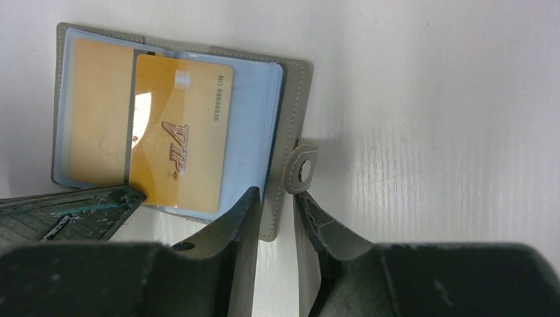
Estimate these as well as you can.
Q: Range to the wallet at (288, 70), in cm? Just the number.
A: 15.4
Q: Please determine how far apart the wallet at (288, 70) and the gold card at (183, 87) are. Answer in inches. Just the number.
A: 2.3
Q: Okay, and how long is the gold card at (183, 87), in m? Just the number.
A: 0.084
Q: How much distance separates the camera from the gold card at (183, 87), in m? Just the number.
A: 0.158
